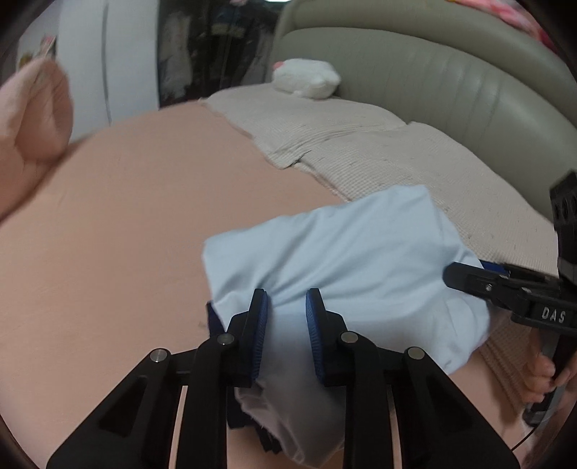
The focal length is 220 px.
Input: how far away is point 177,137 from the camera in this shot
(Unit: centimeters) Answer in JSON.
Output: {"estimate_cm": 47}
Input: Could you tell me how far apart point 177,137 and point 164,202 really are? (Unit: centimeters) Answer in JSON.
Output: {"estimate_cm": 28}
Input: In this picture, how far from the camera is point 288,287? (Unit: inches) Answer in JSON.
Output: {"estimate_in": 5}
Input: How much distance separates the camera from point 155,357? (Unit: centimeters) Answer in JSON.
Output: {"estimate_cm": 6}
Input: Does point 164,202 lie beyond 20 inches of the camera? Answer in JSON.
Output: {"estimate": false}
